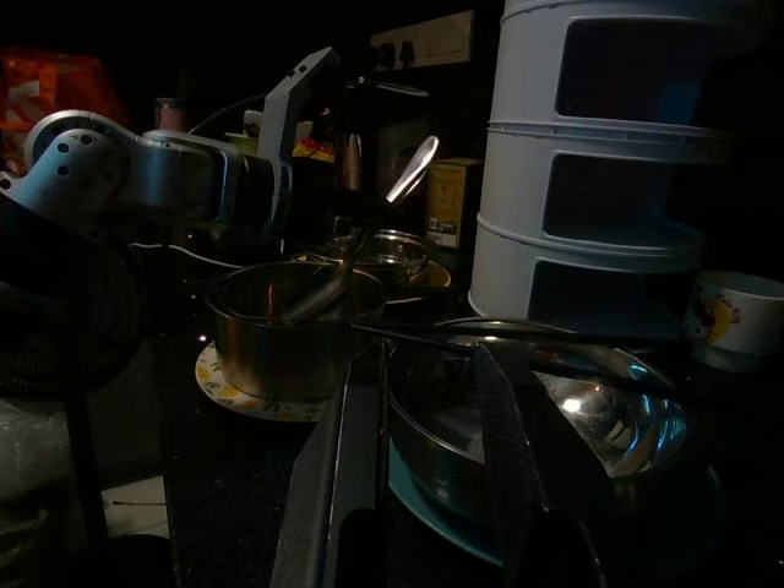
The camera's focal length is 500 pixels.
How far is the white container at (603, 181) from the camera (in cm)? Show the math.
True size ≈ 10.7 cm
Edges: (598, 252), (608, 130)
Size in pixels = √((608 − 598)² + (252 − 130)²) = 122 px
Distance = focal length × true size / size in pixels = 500 × 10.7 / 122 = 43.9 cm
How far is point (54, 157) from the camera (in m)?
0.272
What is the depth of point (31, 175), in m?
0.273
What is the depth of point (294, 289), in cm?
46.4
